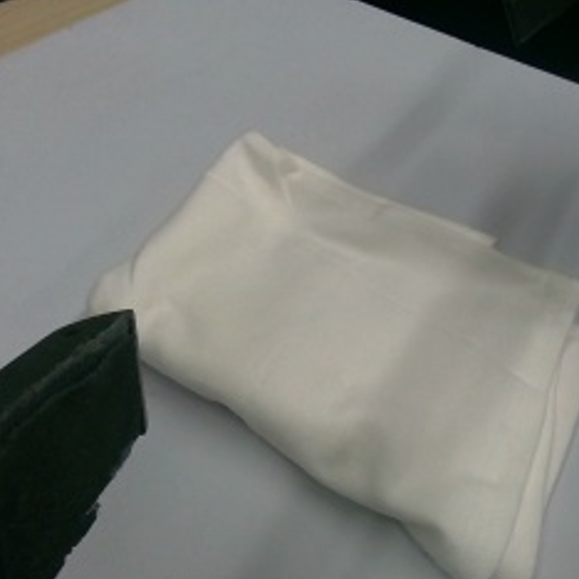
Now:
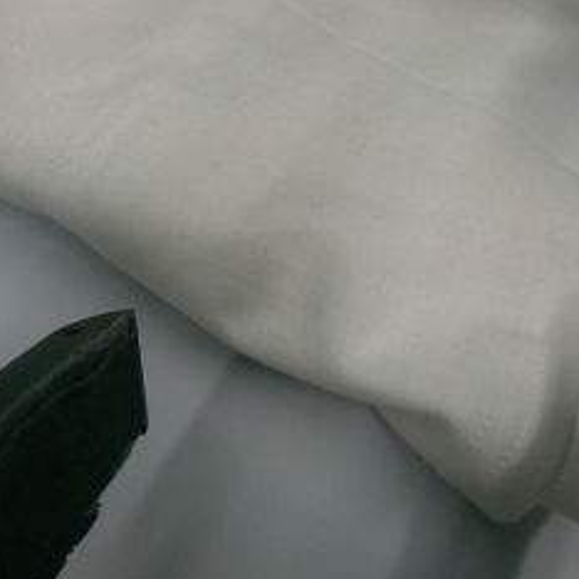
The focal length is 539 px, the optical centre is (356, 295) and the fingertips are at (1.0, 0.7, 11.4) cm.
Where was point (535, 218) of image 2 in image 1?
[494, 410]
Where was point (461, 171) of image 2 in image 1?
[452, 381]
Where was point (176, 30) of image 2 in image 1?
[294, 297]
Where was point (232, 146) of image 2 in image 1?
[326, 369]
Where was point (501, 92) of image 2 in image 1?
[478, 330]
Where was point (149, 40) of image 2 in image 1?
[280, 305]
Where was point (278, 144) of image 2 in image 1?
[350, 367]
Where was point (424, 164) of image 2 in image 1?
[431, 377]
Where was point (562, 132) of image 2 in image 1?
[514, 353]
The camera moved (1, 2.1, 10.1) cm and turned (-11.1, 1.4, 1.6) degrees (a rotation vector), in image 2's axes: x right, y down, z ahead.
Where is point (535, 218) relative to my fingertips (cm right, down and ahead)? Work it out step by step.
Match in image 1: (494, 410)
Lens distortion: small
Without the rotation = (494, 410) rotated by (11.1, -1.4, -1.6) degrees = (479, 300)
Shift in y = 300 - 218 = 82 px
Pixels from centre = 300 - 295 = 5 px
Depth = (focal length · move down - pixels from centre · move ahead) / shift = (539 · 2.1 - 5 · 10.1) / 82 = (1131.9 - 50.5) / 82 = 1081.4 / 82 = 13.2 cm
Right of the camera = (x - centre x) · depth / focal length = (535 - 356) · 13.2 / 539 = 4.4 cm
Down from the camera = (y - centre y) · depth / focal length = (218 - 295) · 13.2 / 539 = -1.9 cm
From the fingertips = (right, down, depth) - fingertips = (4.4, -1.9, 13.2) - (1.0, 0.7, 11.4) = (3.4, -2.6, 1.8) cm
Between the fingers? no
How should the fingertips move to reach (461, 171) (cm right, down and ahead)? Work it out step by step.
Match in image 1: (452, 381)
Lens distortion: small
Without the rotation = (452, 381) rotated by (11.1, -1.4, -1.6) degrees = (438, 273)
Shift in y = 273 - 171 = 102 px
Pixels from centre = 273 - 295 = -22 px
Depth = (focal length · move down - pixels from centre · move ahead) / shift = (539 · 2.1 - (-22) · 10.1) / 102 = (1131.9 - (-222.2)) / 102 = 1354.1 / 102 = 13.3 cm
Right of the camera = (x - centre x) · depth / focal length = (461 - 356) · 13.3 / 539 = 2.6 cm
Down from the camera = (y - centre y) · depth / focal length = (171 - 295) · 13.3 / 539 = -3.1 cm
From the fingertips = (right, down, depth) - fingertips = (2.6, -3.1, 13.3) - (1.0, 0.7, 11.4) = (1.6, -3.8, 1.9) cm
Between the fingers? no
